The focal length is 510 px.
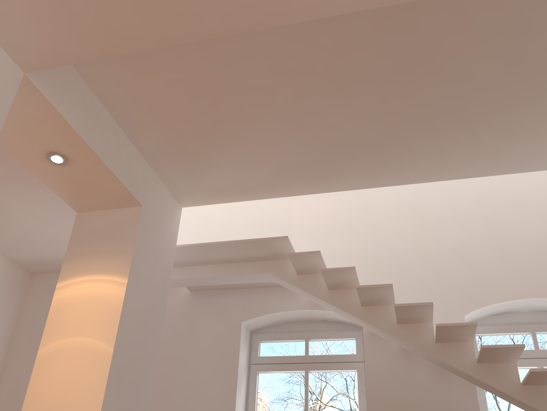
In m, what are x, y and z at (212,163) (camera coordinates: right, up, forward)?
(-0.53, 0.36, 4.37)

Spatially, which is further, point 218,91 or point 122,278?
point 122,278

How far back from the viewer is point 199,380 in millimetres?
5351

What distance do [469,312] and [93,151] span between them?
3.79 metres

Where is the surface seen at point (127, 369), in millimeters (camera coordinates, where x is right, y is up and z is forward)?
(-1086, -1214, 3781)

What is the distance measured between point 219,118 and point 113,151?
0.85 m

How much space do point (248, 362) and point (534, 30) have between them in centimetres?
423

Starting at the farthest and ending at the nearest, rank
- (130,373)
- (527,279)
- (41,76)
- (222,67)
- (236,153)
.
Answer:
(527,279), (236,153), (130,373), (222,67), (41,76)

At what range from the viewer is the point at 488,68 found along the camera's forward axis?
3347 millimetres

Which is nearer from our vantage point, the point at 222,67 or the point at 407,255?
the point at 222,67

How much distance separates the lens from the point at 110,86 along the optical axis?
3619mm

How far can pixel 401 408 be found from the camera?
473 cm

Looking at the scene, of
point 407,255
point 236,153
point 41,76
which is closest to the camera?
point 41,76

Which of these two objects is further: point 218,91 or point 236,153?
point 236,153

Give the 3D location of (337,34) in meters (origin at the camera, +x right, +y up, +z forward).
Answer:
(0.40, 1.06, 3.16)

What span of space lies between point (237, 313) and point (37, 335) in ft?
8.28

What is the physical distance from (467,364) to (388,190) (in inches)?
91.6

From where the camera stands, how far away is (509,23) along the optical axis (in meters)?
3.04

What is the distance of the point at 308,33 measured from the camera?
3.16 meters

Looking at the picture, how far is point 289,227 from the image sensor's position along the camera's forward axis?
6.04 m

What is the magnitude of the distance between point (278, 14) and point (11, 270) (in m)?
5.28

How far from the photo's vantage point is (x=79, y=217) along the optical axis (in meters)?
4.36

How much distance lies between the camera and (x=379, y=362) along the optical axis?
16.4ft
